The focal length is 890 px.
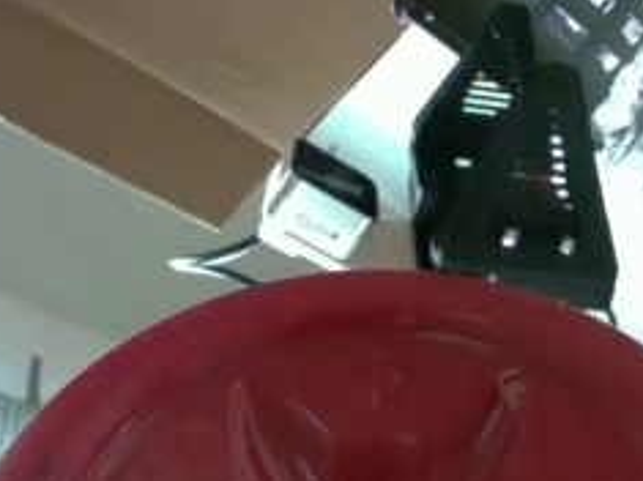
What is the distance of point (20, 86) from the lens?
0.988 meters

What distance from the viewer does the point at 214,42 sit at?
979 millimetres

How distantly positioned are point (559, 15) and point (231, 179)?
0.666 m

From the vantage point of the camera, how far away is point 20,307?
256.2 centimetres

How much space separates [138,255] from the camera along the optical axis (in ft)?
8.300

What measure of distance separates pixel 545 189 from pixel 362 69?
702 mm

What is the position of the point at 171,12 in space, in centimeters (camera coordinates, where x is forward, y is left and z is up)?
(95.3, 16.0, 24.8)

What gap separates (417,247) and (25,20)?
2.363 feet

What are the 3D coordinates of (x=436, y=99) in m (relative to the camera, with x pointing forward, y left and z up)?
(0.402, -0.054, 0.065)

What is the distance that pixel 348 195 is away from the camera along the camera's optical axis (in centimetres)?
37.3

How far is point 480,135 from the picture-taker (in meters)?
0.394

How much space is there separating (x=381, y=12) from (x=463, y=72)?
0.585 meters

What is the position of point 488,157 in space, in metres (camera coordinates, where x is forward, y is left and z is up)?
(0.309, -0.059, 0.030)

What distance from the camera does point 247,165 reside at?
1074mm

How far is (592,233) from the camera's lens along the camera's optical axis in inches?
12.05

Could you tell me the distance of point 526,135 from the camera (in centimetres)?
30.9
